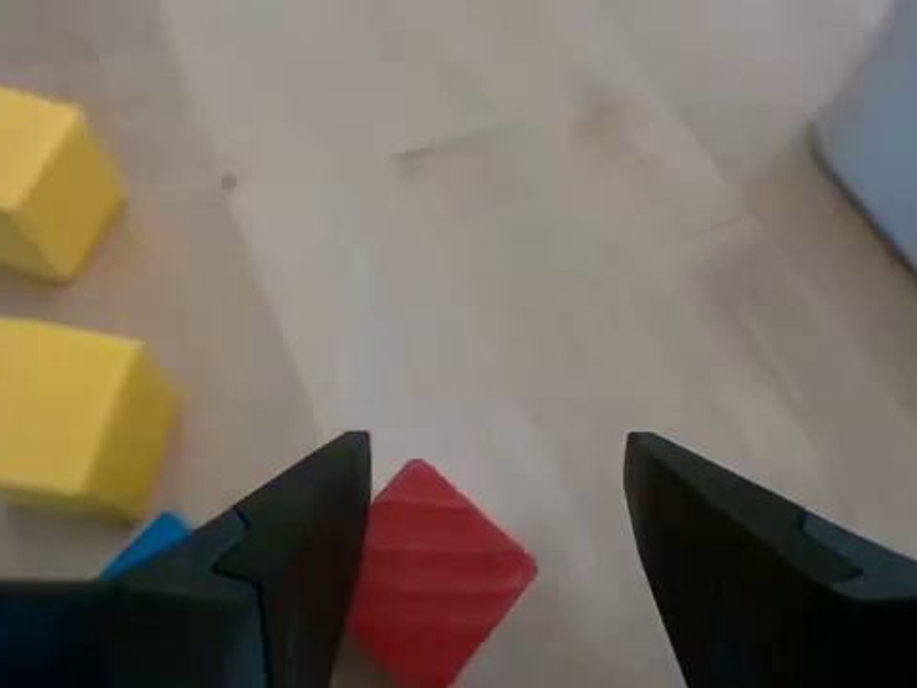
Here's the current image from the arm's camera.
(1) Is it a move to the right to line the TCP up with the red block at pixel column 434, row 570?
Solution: No
